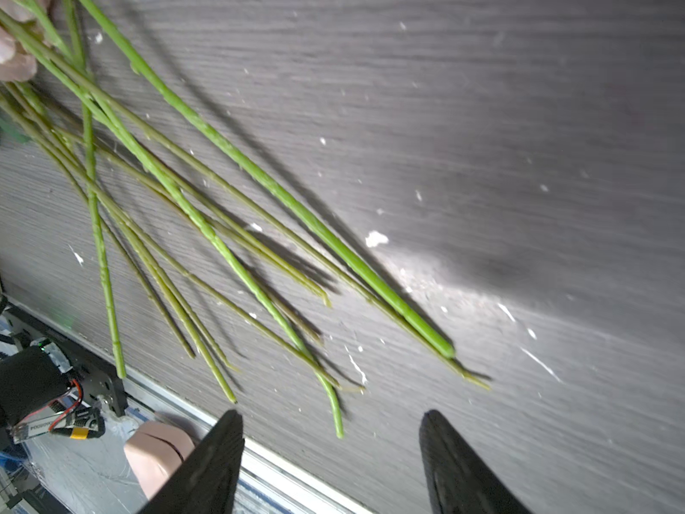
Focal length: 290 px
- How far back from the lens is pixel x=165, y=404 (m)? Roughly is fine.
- roughly 0.28 meters
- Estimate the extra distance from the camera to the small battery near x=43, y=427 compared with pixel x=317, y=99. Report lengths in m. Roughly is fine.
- roughly 0.17 meters
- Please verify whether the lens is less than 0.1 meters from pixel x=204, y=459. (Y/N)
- Y
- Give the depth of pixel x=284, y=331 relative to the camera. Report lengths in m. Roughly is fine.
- roughly 0.18 meters
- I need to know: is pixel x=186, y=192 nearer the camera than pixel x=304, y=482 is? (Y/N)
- Y
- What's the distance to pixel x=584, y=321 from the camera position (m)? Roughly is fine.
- roughly 0.12 meters
